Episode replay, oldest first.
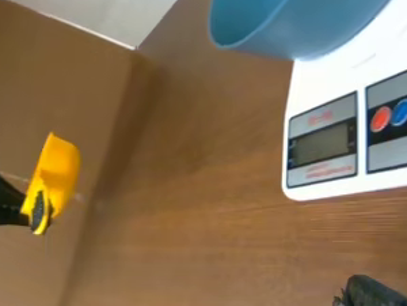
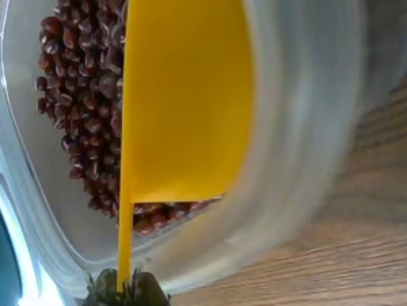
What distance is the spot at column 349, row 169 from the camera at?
Roughly 144 millimetres
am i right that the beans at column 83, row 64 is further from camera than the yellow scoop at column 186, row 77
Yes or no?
Yes
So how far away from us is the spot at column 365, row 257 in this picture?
Roughly 150 millimetres
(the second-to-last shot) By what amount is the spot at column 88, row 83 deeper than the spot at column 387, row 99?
Roughly 785 millimetres
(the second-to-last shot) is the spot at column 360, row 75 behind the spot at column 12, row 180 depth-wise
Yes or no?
No
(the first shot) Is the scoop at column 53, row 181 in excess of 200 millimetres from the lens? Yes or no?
Yes
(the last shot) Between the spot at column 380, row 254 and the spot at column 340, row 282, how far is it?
Roughly 21 millimetres
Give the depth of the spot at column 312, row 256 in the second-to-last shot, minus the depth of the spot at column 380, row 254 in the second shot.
170 millimetres
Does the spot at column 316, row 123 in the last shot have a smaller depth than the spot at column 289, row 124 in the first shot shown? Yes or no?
Yes
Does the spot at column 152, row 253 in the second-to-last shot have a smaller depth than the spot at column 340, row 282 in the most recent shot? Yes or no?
No
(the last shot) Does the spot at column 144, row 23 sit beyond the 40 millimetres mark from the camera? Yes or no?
Yes
